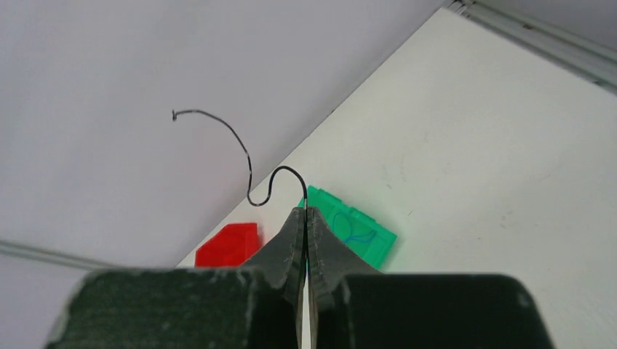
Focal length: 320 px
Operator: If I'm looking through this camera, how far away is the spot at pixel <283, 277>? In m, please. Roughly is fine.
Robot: 0.07 m
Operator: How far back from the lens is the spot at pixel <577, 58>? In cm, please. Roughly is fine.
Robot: 43 cm
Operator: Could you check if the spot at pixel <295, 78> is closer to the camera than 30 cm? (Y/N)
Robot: N
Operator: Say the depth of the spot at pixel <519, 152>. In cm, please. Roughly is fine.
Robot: 42 cm
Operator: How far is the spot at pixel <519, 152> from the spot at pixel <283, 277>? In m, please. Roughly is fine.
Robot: 0.46 m
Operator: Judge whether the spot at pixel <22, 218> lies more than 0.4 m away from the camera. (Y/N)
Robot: Y
